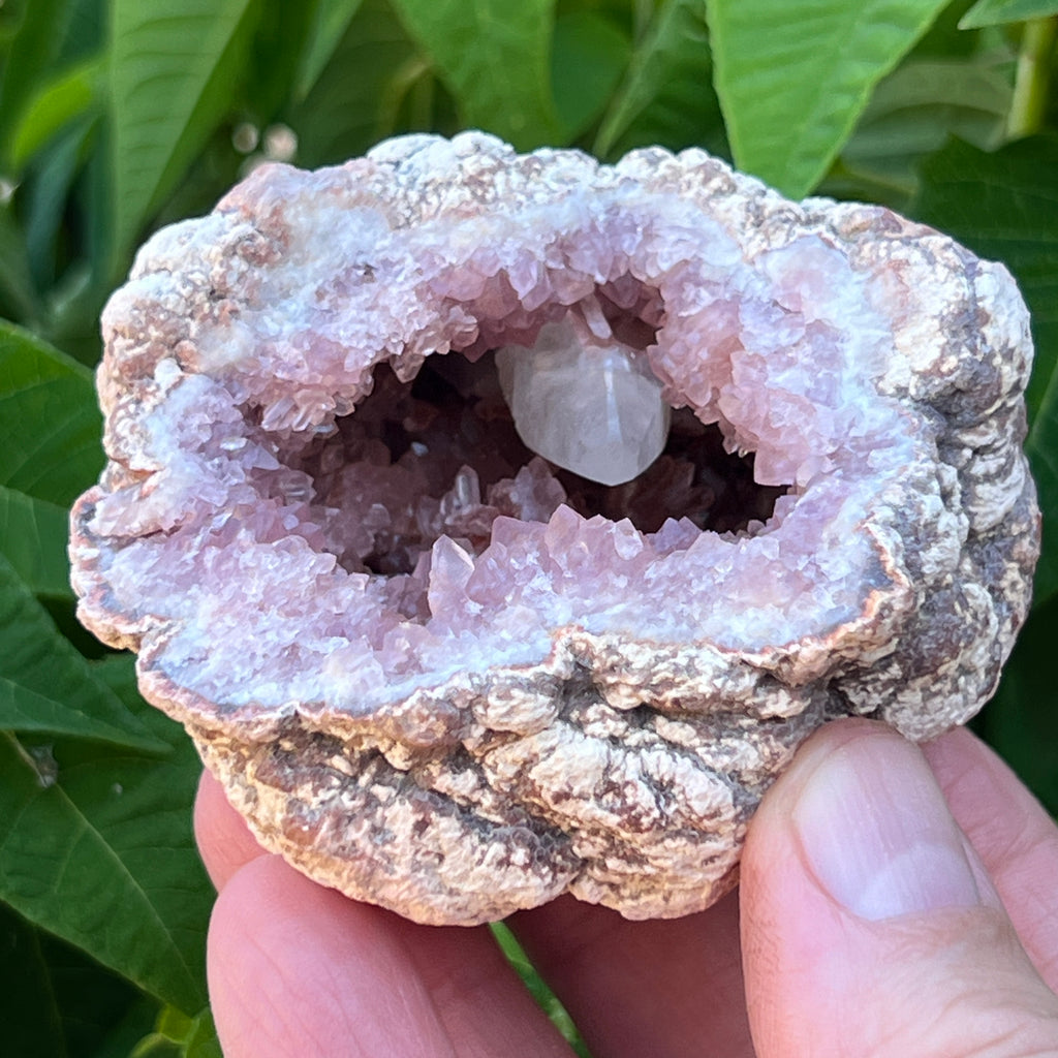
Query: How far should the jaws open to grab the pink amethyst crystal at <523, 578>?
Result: I'd put it at 69 mm.
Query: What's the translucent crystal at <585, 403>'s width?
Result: It measures about 15 mm.
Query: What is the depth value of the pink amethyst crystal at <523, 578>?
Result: About 124 mm from the camera.
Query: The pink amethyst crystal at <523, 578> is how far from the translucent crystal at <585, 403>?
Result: 20 mm
